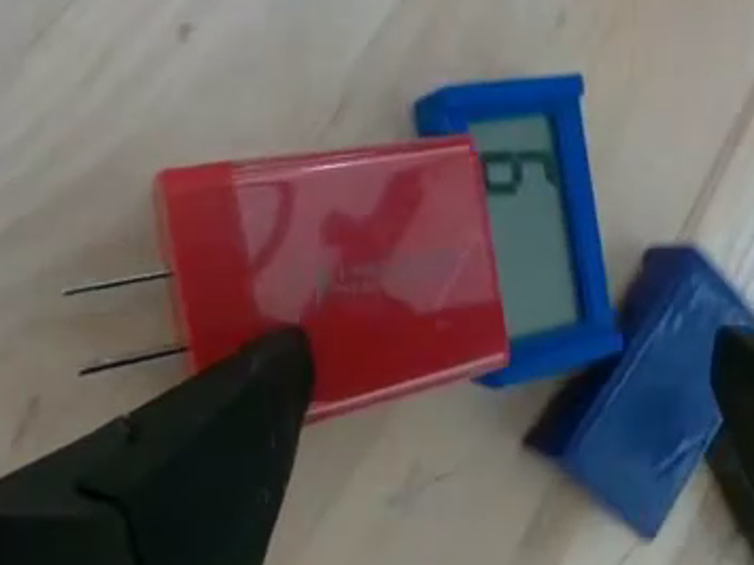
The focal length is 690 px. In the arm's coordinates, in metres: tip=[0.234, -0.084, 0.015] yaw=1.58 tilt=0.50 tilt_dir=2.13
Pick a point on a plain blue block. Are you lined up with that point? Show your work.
Plain blue block: at (638, 387)
Going straight down, the gripper lands at: (488, 342)
Gap right in the image ≈ 0.047 m
Gap up in the image ≈ -0.020 m
Image right, in the arm's axes = (cos(yaw), sin(yaw)) = (cos(1.58), sin(1.58)) = (-0.009, 1.000)
Image up, in the arm's axes = (-sin(yaw), cos(yaw)) = (-1.000, -0.009)
Move = gap right × image right + gap up × image up = 0.047 × (-0.009, 1.000) + (-0.020) × (-1.000, -0.009) = (0.020, 0.047) m
Goal = tip + move = (0.234, -0.084) + (0.020, 0.047) = (0.254, -0.037) m
Length of the move = √(0.020² + 0.047²) = 0.051 m
Lined up (within 0.02 m)? 0.051 ≥ 0.02, so no
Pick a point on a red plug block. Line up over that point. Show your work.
Red plug block: at (334, 275)
Going straight down, the gripper lands at: (488, 342)
Gap right in the image ≈ -0.026 m
Gap up in the image ≈ 0.013 m
Image right, in the arm's axes = (cos(yaw), sin(yaw)) = (cos(1.58), sin(1.58)) = (-0.009, 1.000)
Image up, in the arm's axes = (-sin(yaw), cos(yaw)) = (-1.000, -0.009)
Move = gap right × image right + gap up × image up = -0.026 × (-0.009, 1.000) + 0.013 × (-1.000, -0.009) = (-0.013, -0.026) m
Goal = tip + move = (0.234, -0.084) + (-0.013, -0.026) = (0.221, -0.110) m
Length of the move = √((-0.013)² + (-0.026)²) = 0.029 m
Already lined up (within 0.02 m)? 0.029 ≥ 0.02, so no
